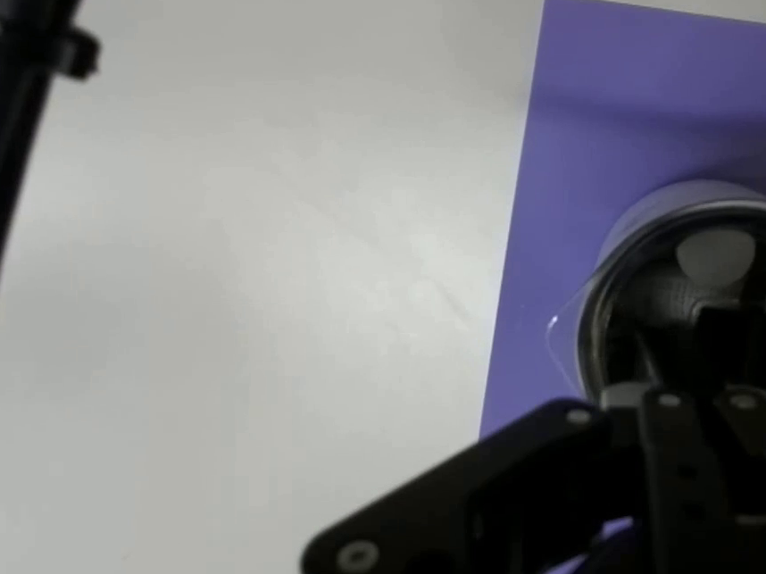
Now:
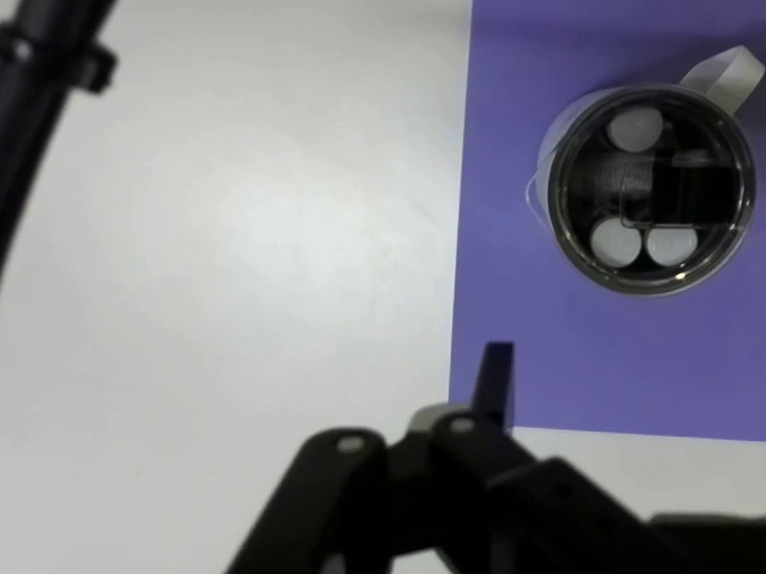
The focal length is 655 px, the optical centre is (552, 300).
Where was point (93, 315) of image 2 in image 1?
[90, 380]
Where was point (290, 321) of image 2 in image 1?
[294, 415]
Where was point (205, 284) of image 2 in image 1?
[207, 361]
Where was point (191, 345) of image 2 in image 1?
[186, 426]
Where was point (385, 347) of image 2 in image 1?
[396, 459]
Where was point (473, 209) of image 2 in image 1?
[515, 311]
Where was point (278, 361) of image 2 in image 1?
[276, 458]
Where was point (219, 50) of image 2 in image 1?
[245, 103]
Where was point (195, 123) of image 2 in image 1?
[213, 182]
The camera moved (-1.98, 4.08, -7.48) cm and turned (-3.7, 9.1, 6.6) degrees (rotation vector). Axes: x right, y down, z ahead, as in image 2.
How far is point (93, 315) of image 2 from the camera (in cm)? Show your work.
Same point in image 1: (90, 380)
Lens distortion: small
Without the rotation = (90, 380) rotated by (3.7, -9.1, -6.6) degrees = (-69, 411)
Parallax in x = -69 - 93 = -162 px
Pixels from centre = -69 - 552 = -621 px
Depth = (focal length · move right - pixels from centre · move ahead) / parallax = (655 · (-1.98) - (-621) · (-7.48)) / (-162) = (-1296.9 - 4645.08) / (-162) = -5941.98 / (-162) = 36.7 cm
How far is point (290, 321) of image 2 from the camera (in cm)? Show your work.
Same point in image 1: (294, 415)
Lens distortion: small
Without the rotation = (294, 415) rotated by (3.7, -9.1, -6.6) degrees = (183, 416)
Parallax in x = 183 - 290 = -107 px
Pixels from centre = 183 - 552 = -369 px
Depth = (focal length · move right - pixels from centre · move ahead) / parallax = (655 · (-1.98) - (-369) · (-7.48)) / (-107) = (-1296.9 - 2760.12) / (-107) = -4057.02 / (-107) = 37.9 cm
